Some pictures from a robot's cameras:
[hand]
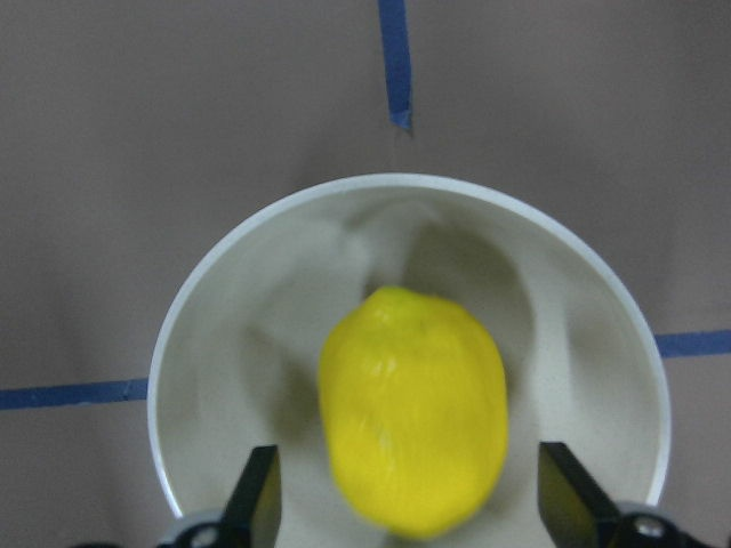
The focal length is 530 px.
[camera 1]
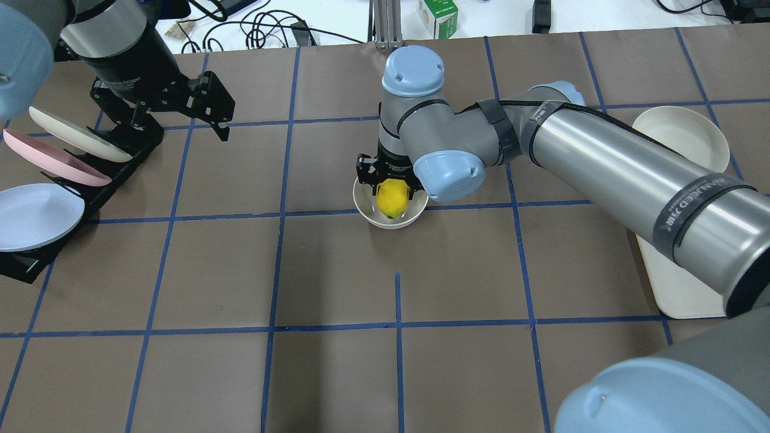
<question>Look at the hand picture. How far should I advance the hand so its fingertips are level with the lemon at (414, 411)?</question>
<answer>0.7 centimetres</answer>
